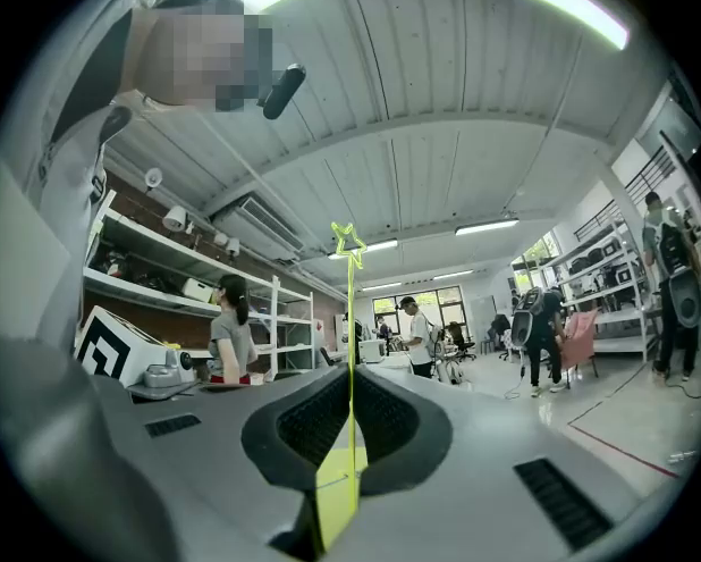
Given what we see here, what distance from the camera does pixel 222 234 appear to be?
1645 millimetres

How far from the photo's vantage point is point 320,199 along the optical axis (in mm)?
2273

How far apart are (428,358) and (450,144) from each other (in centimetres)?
252.0

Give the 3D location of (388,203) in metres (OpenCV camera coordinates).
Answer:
(0.583, -1.187, 2.456)

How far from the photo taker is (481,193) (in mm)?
2168

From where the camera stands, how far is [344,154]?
1652 millimetres

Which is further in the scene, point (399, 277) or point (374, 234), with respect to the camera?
point (399, 277)

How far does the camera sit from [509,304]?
4.581 metres

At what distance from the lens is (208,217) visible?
196.3 cm

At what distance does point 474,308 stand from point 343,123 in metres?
6.344

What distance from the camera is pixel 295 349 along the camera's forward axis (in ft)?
8.390

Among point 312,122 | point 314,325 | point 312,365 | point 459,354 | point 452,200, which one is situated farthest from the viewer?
point 459,354

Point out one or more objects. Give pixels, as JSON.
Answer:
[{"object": "yellow star stick", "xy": [352, 318]}]

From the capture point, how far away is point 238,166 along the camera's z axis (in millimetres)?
1562

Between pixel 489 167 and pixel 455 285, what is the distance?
14.667 feet

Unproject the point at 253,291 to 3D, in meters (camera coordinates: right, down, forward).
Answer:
(-1.568, 0.168, 2.551)

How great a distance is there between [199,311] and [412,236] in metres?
3.438

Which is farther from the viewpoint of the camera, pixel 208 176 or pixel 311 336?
pixel 311 336
